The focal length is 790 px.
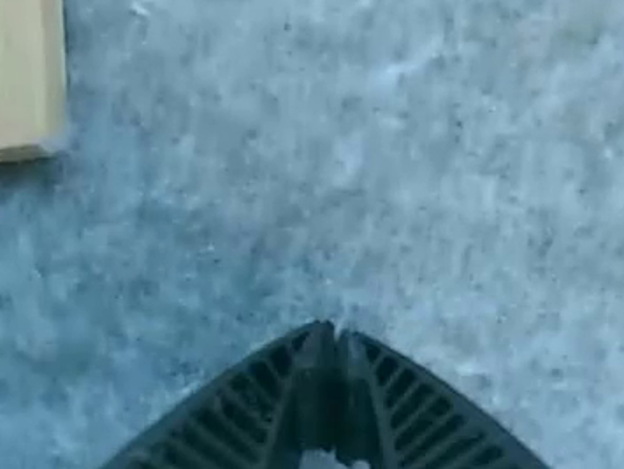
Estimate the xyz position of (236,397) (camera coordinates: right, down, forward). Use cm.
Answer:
(-1.0, 2.2, 10.8)

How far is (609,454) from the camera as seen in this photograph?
13.1cm

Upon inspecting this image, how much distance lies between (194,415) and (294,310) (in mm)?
38

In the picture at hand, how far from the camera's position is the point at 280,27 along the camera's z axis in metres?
0.14

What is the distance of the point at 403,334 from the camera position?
5.36 inches

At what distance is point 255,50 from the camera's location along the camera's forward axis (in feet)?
0.47

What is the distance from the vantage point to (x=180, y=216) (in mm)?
142

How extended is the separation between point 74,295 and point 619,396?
0.311ft

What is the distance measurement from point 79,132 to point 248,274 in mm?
39

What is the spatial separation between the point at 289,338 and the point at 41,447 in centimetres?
5.0

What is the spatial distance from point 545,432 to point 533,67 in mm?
64

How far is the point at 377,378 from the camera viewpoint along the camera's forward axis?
0.377 feet

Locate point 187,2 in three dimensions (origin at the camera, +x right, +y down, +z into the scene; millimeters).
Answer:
(-23, -42, 145)

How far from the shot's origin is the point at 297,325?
13.7 cm

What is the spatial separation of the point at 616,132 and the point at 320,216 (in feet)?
0.18

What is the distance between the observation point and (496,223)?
136 mm

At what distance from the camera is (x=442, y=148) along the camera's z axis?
13.8 cm

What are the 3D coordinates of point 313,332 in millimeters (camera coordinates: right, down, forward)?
(0, 15, 123)
